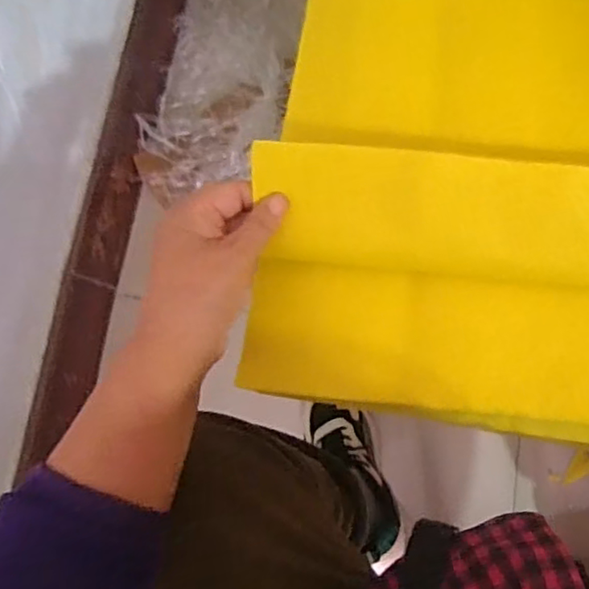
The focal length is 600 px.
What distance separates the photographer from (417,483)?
2.605 feet

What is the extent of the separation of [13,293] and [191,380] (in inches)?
18.34

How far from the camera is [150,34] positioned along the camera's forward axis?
0.93 metres

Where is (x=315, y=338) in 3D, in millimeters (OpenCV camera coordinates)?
(17, 29, 397)

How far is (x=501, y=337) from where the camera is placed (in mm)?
372

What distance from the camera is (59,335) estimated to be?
2.685 ft

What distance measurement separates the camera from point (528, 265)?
354 millimetres

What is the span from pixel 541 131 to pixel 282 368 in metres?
0.24

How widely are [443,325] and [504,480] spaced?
0.50 metres

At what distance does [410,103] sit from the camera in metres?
0.40

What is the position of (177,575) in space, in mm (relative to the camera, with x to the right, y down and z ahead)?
(-72, 186, 424)

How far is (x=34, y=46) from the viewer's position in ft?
2.38

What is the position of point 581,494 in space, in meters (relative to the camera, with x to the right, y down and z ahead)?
(0.385, 0.270, 0.745)

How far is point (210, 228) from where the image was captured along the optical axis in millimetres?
367

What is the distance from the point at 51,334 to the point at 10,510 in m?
0.51

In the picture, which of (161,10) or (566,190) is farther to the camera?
(161,10)

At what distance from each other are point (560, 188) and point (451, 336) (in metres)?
0.12

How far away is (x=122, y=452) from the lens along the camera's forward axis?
0.32 metres

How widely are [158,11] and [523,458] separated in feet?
2.74
